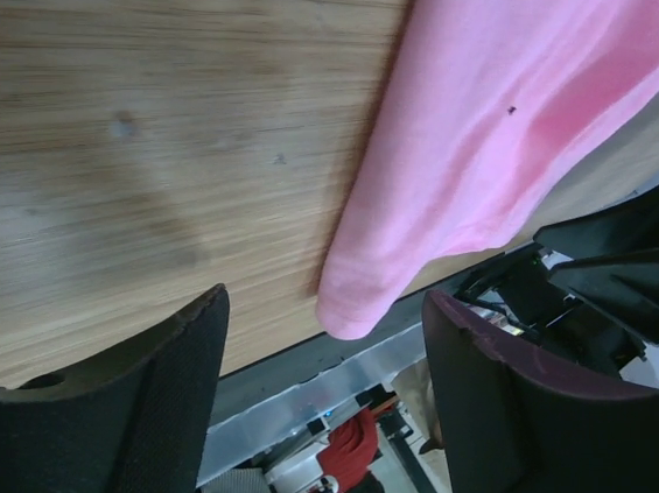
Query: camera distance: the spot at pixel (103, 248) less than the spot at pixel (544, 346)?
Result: Yes
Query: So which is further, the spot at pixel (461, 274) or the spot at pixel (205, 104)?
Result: spot at pixel (461, 274)
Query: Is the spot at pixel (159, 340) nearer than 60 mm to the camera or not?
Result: No
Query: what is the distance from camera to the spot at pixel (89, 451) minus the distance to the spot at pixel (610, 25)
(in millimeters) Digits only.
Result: -94
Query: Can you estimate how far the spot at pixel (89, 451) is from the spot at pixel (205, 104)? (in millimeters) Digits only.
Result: 68
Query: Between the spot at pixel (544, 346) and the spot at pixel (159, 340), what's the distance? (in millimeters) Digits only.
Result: 458
